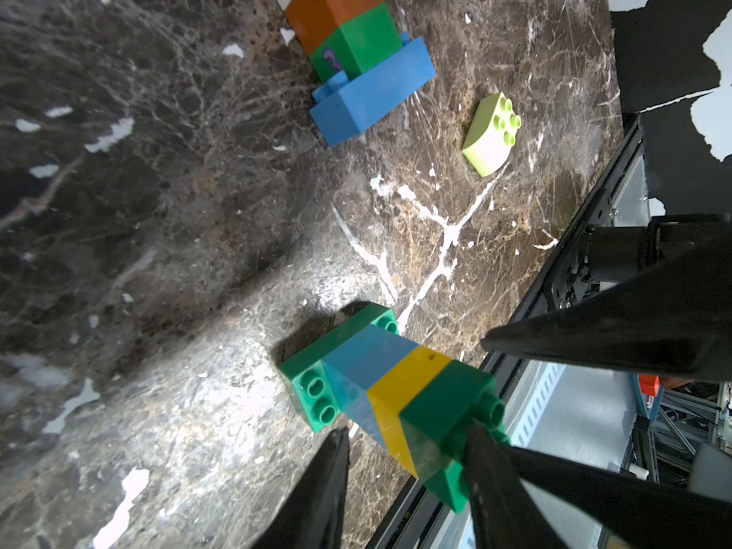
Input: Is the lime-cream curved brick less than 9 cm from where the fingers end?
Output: No.
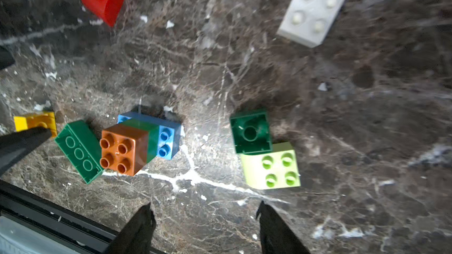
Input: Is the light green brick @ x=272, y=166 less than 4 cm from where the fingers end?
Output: No.
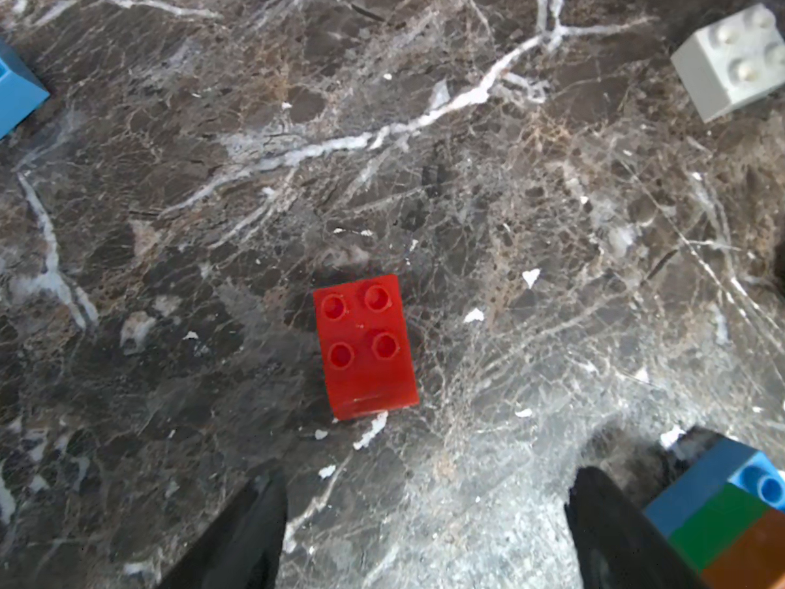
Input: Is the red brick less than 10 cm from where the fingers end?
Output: Yes.
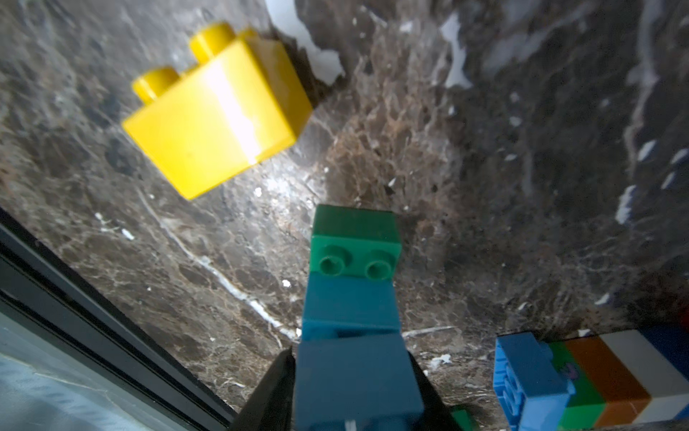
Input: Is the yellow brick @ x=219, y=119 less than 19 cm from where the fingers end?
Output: Yes.
